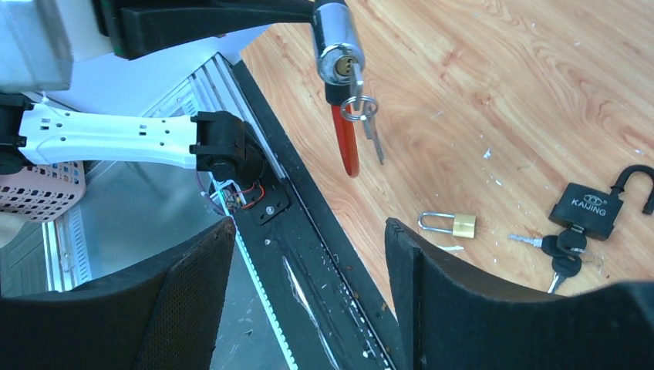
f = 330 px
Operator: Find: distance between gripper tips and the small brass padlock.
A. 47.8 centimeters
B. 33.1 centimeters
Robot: B
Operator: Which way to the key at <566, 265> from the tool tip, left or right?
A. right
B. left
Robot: A
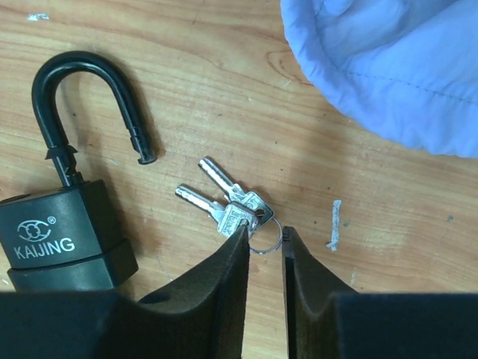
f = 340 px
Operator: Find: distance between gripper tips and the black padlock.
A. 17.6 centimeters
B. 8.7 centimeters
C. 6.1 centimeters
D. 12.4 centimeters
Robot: B
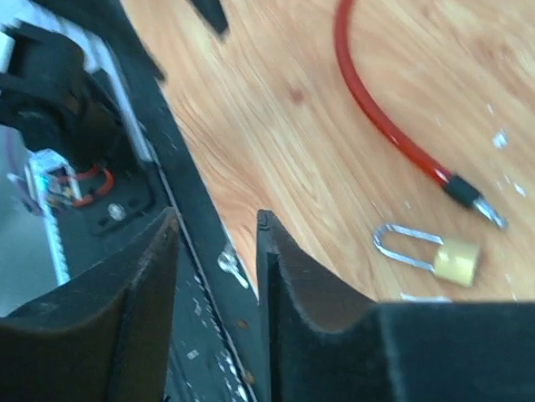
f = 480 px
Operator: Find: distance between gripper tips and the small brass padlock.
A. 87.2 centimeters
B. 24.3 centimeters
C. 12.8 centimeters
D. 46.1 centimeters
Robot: B
